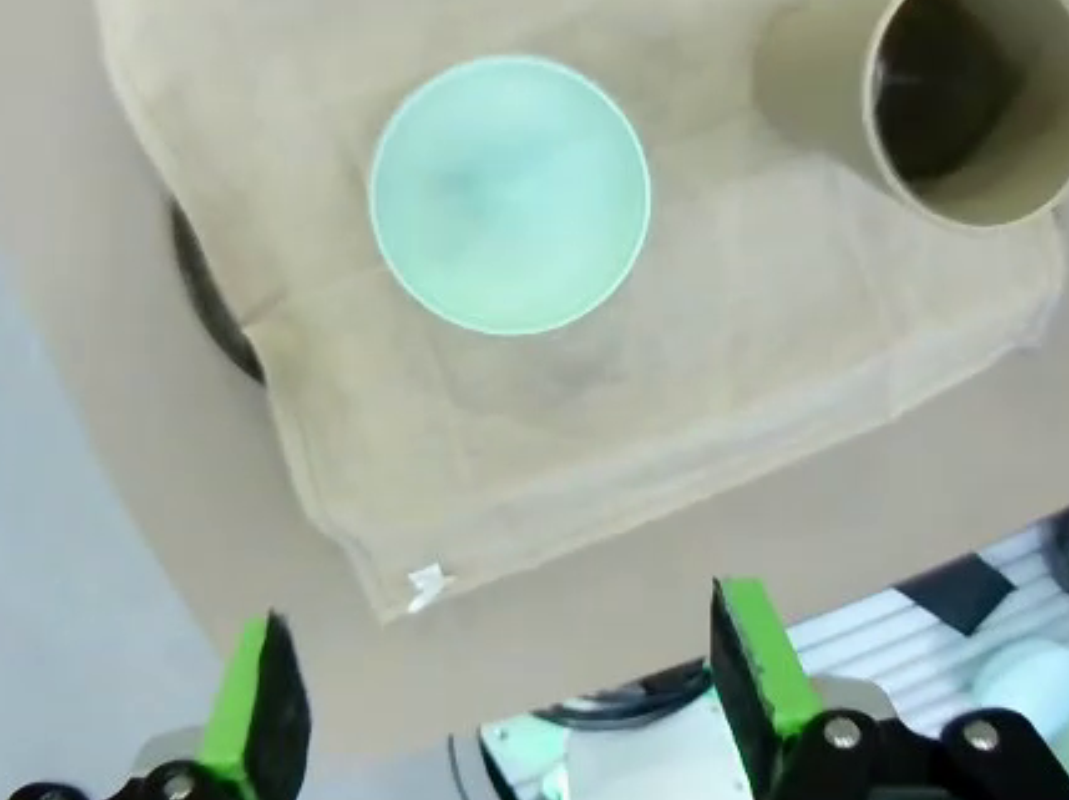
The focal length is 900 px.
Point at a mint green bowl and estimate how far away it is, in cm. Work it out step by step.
Position in the image: (512, 193)
Edge pixels: (370, 196), (649, 196)
Apparent span = 649 − 370 = 279 px
Real span ≈ 11.4 cm
Distance = focal length × real span ÷ apparent span = 900 × 11.4 ÷ 279 = 36.8 cm
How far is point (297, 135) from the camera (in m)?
0.395
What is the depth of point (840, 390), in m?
0.447
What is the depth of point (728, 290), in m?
0.427
